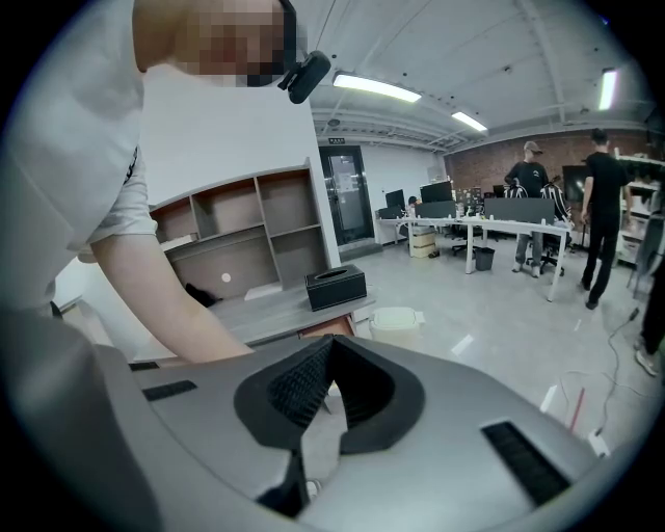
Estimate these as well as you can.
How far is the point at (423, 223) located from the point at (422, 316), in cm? About 226.5 centimeters.
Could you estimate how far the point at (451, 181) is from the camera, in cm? About 186.4 centimeters.
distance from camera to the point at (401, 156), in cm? About 383.3 centimeters.
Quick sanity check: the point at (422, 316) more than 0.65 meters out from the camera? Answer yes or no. Yes.
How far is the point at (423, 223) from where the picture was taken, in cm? About 258.5 centimeters.
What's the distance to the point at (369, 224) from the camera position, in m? About 4.066 meters.
